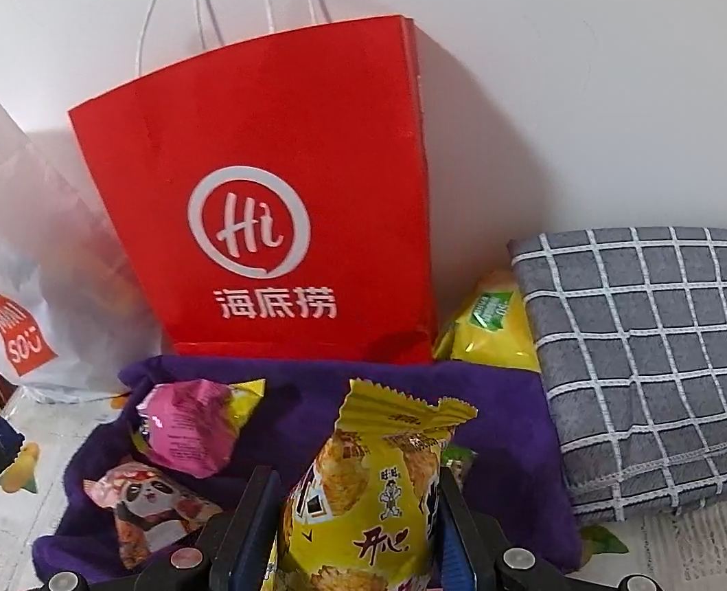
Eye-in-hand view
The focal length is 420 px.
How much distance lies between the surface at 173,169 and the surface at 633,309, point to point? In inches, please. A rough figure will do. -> That's roughly 14 in.
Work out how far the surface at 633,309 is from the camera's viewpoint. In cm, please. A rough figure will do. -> That's 29 cm.
